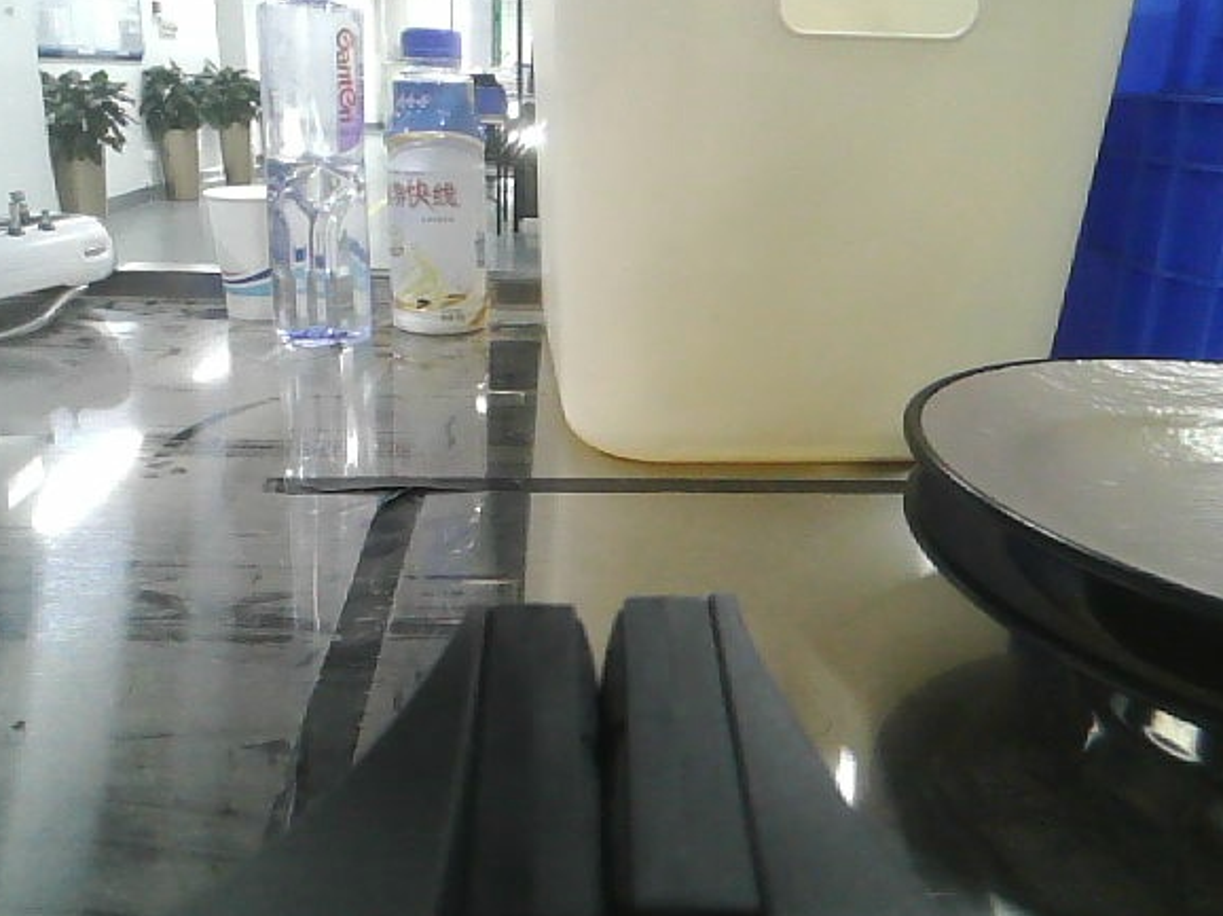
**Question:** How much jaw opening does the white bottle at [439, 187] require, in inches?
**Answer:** Around 2.4 in.

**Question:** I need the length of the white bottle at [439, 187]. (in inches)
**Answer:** Around 6.3 in.

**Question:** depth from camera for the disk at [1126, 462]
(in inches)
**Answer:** Around 12.4 in.

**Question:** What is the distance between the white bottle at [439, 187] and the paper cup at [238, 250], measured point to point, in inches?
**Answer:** Around 5.7 in.

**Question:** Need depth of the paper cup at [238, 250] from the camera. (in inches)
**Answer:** Around 26.9 in.

